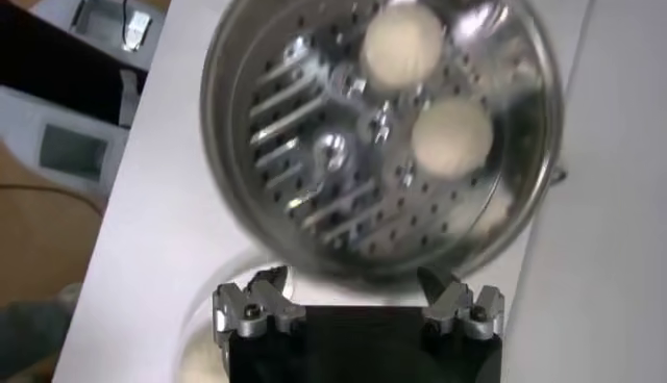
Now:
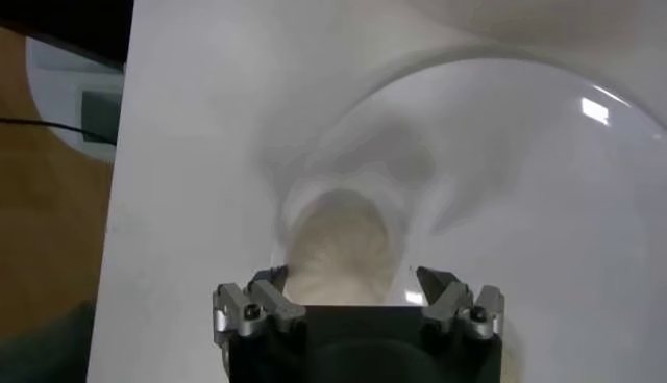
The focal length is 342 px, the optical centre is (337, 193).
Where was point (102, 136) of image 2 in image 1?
[64, 166]
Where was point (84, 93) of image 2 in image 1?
[49, 125]
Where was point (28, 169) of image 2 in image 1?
out of view
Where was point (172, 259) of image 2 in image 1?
[114, 337]
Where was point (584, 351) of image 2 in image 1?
out of view
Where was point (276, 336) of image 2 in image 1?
on the gripper
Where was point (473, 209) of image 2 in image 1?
hidden
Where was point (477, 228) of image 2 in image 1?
hidden
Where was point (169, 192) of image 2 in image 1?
[119, 296]
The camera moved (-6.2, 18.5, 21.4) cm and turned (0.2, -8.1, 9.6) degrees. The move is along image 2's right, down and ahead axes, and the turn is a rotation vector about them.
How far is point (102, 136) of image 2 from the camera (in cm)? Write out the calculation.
Match in image 1: (64, 166)
Lens distortion: small
Without the rotation = (64, 166) rotated by (-0.2, 8.1, -9.6) degrees = (135, 207)
Parallax in y = 207 − 136 = 71 px
Pixels from centre = 207 − 193 = 14 px
Depth = (focal length × move down − pixels from centre × move ahead) ÷ parallax = (342 × 18.5 − 14 × 21.4) ÷ 71 = (6327 − 299.6) ÷ 71 = 6027.4 ÷ 71 = 84.9 cm
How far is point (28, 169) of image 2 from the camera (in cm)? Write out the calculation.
Match in image 1: out of view, so can't triangulate
Estimated depth ≈ 113.1 cm
